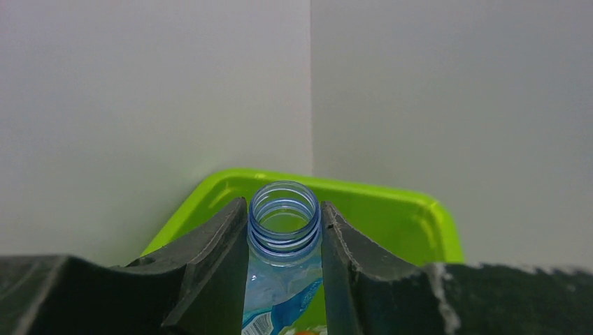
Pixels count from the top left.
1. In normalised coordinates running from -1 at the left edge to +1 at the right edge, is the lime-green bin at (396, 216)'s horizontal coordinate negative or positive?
positive
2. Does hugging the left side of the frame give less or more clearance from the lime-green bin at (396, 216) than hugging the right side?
more
